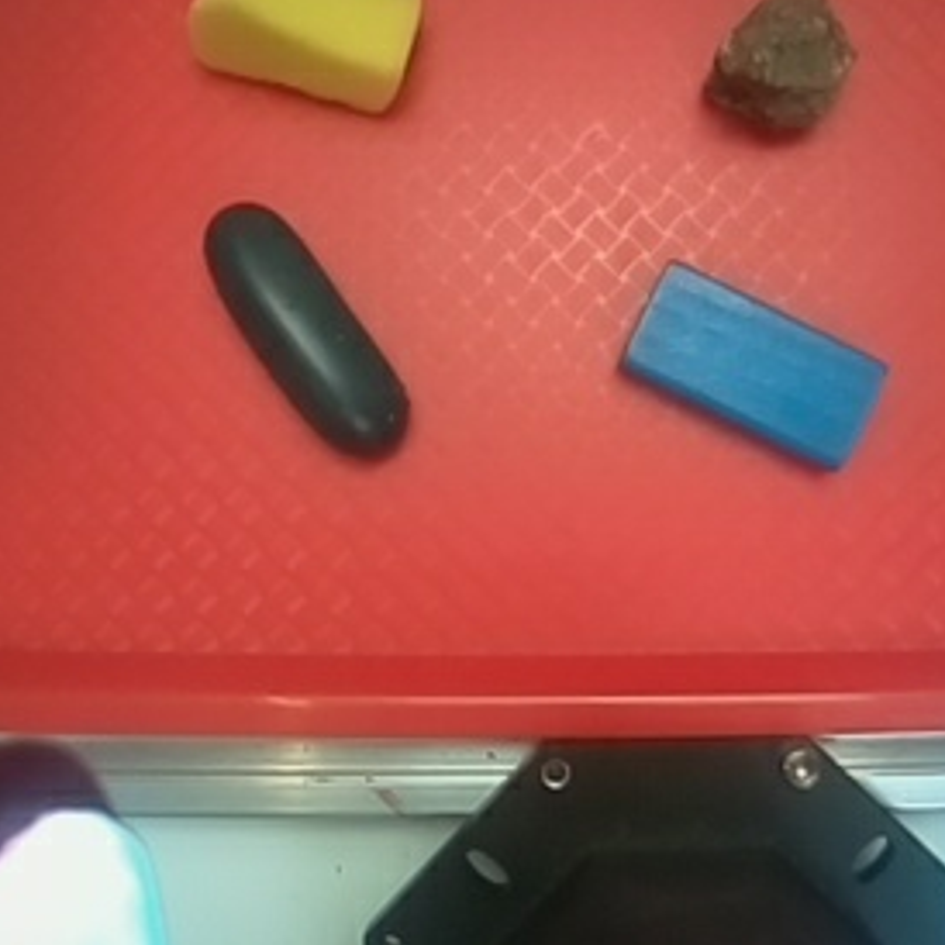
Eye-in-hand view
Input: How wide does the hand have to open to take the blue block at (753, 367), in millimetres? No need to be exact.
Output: 29
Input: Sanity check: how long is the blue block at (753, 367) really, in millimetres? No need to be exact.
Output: 60
